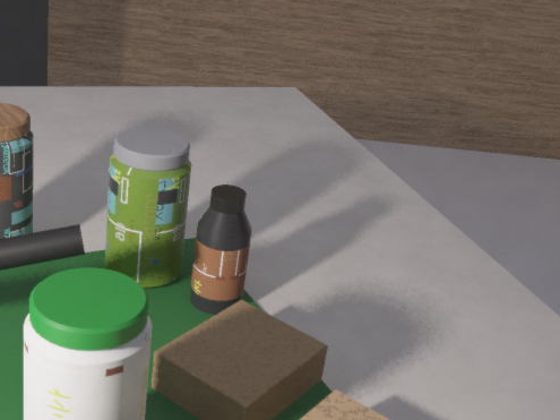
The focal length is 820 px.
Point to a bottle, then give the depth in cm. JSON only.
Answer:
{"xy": [221, 251], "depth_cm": 69.4}

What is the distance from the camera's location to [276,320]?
66.4 cm

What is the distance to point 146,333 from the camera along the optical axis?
1.555ft

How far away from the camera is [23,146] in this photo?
702 mm

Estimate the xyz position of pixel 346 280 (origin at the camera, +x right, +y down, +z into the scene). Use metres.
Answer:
(0.065, 0.069, 0.812)

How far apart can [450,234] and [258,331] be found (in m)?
0.36

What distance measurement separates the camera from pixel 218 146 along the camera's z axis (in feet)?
3.53

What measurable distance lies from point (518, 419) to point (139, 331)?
342 millimetres

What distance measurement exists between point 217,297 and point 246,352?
102 millimetres

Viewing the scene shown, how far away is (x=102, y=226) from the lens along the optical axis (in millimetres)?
840

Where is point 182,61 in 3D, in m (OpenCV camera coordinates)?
(-0.346, -0.527, 2.903)

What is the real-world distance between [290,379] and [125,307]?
18.8 cm

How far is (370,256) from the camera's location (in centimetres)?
86.3

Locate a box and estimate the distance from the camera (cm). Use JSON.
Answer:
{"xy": [239, 369], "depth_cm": 60.1}

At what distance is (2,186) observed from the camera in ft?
2.30

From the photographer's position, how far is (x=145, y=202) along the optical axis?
69.7cm
